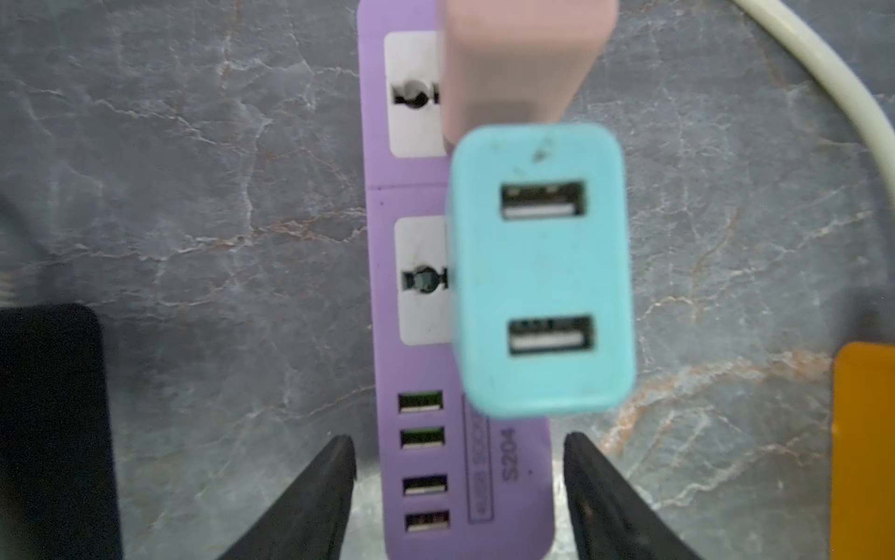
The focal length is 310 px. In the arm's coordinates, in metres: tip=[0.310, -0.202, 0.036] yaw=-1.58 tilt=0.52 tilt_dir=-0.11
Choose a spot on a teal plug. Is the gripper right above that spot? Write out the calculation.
Teal plug: pixel (540, 271)
Where the gripper would land: (451, 457)
Gap right in the picture: about 0.010 m
Gap up in the picture: about 0.048 m
Picture right, in the arm's axes = (cos(yaw), sin(yaw)) = (cos(-1.58), sin(-1.58)) = (-0.009, -1.000)
Picture up, in the arm's axes = (-sin(yaw), cos(yaw)) = (1.000, -0.009)
Move = gap right * picture right + gap up * picture up = 0.010 * (-0.009, -1.000) + 0.048 * (1.000, -0.009) = (0.048, -0.010) m
Target = tip + move = (0.310, -0.202) + (0.048, -0.010) = (0.358, -0.212) m
Distance to move = sqrt(0.048^2 + (-0.010)^2) = 0.049 m
Lined up (within 0.02 m)? 0.049 >= 0.02, so no
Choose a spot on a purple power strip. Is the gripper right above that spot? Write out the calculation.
Purple power strip: pixel (421, 374)
Where the gripper would land: (451, 457)
Gap right in the picture: about -0.008 m
Gap up in the picture: about 0.024 m
Picture right, in the arm's axes = (cos(yaw), sin(yaw)) = (cos(-1.58), sin(-1.58)) = (-0.009, -1.000)
Picture up, in the arm's axes = (-sin(yaw), cos(yaw)) = (1.000, -0.009)
Move = gap right * picture right + gap up * picture up = -0.008 * (-0.009, -1.000) + 0.024 * (1.000, -0.009) = (0.024, 0.008) m
Target = tip + move = (0.310, -0.202) + (0.024, 0.008) = (0.334, -0.194) m
Distance to move = sqrt(0.024^2 + 0.008^2) = 0.025 m
Lined up (within 0.02 m)? 0.025 >= 0.02, so no
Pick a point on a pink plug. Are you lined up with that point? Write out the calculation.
Pink plug: pixel (523, 52)
Where the gripper would land: (451, 457)
Gap right in the picture: about 0.008 m
Gap up in the picture: about 0.078 m
Picture right, in the arm's axes = (cos(yaw), sin(yaw)) = (cos(-1.58), sin(-1.58)) = (-0.009, -1.000)
Picture up, in the arm's axes = (-sin(yaw), cos(yaw)) = (1.000, -0.009)
Move = gap right * picture right + gap up * picture up = 0.008 * (-0.009, -1.000) + 0.078 * (1.000, -0.009) = (0.078, -0.009) m
Target = tip + move = (0.310, -0.202) + (0.078, -0.009) = (0.388, -0.211) m
Distance to move = sqrt(0.078^2 + (-0.009)^2) = 0.079 m
Lined up (within 0.02 m)? 0.079 >= 0.02, so no
